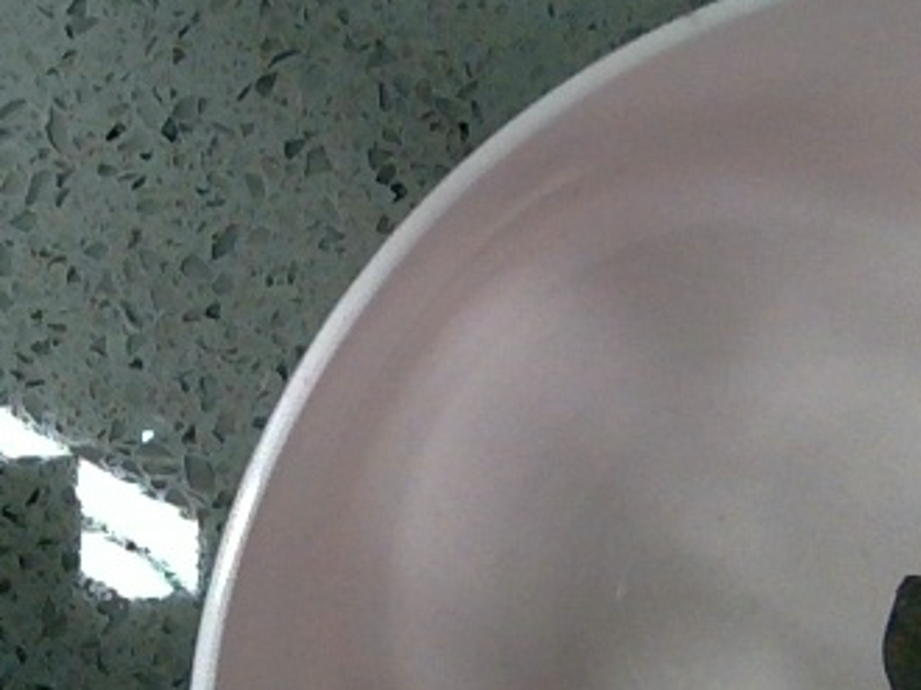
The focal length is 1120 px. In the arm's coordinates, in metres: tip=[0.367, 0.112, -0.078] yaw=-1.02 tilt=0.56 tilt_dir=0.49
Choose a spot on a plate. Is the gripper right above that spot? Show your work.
Plate: at (813, 308)
Where the gripper would land: (380, 570)
Gap right in the image ≈ 0.050 m
Gap up in the image ≈ 0.030 m
Image right, in the arm's axes = (cos(yaw), sin(yaw)) = (cos(-1.02), sin(-1.02)) = (0.523, -0.852)
Image up, in the arm's axes = (-sin(yaw), cos(yaw)) = (0.852, 0.523)
Move = gap right * image right + gap up * image up = 0.050 * (0.523, -0.852) + 0.030 * (0.852, 0.523) = (0.052, -0.027) m
New position = tip + move = (0.367, 0.112) + (0.052, -0.027) = (0.419, 0.085) m
Length of the move = sqrt(0.052^2 + (-0.027)^2) = 0.059 m
Lined up (within 0.02 m)? 0.059 >= 0.02, so no
